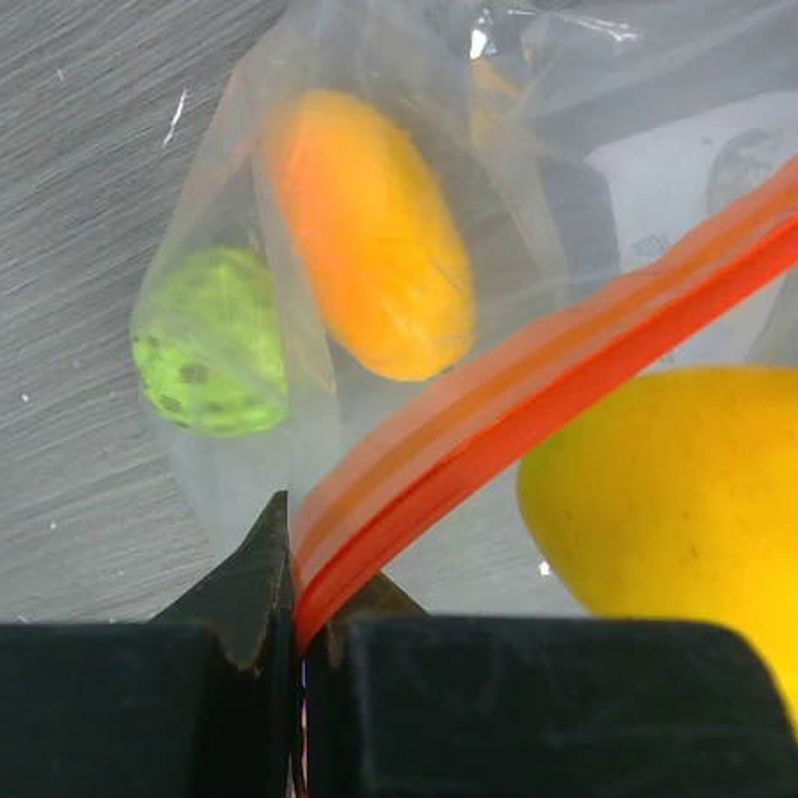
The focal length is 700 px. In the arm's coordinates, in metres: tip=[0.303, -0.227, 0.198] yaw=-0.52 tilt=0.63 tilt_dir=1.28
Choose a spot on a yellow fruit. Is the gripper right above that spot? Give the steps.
Yellow fruit: at (369, 222)
Spot straight below the gripper: (366, 360)
Error right in the picture ≈ 0.003 m
Error up in the picture ≈ 0.061 m
Picture right, in the arm's axes = (cos(yaw), sin(yaw)) = (cos(-0.52), sin(-0.52)) = (0.868, -0.497)
Picture up, in the arm's axes = (-sin(yaw), cos(yaw)) = (0.497, 0.868)
Move = error right × picture right + error up × picture up = 0.003 × (0.868, -0.497) + 0.061 × (0.497, 0.868) = (0.033, 0.051) m
Target = tip + move = (0.303, -0.227) + (0.033, 0.051) = (0.336, -0.176) m
Length of the move = √(0.033² + 0.051²) = 0.061 m
Lined up (within 0.02 m)? 0.061 ≥ 0.02, so no
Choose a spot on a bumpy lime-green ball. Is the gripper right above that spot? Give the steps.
Bumpy lime-green ball: at (204, 323)
Spot straight below the gripper: (366, 360)
Error right in the picture ≈ -0.068 m
Error up in the picture ≈ 0.018 m
Picture right, in the arm's axes = (cos(yaw), sin(yaw)) = (cos(-0.52), sin(-0.52)) = (0.868, -0.497)
Picture up, in the arm's axes = (-sin(yaw), cos(yaw)) = (0.497, 0.868)
Move = error right × picture right + error up × picture up = -0.068 × (0.868, -0.497) + 0.018 × (0.497, 0.868) = (-0.050, 0.049) m
Target = tip + move = (0.303, -0.227) + (-0.050, 0.049) = (0.253, -0.178) m
Length of the move = √((-0.050)² + 0.049²) = 0.070 m
Lined up (within 0.02 m)? 0.070 ≥ 0.02, so no
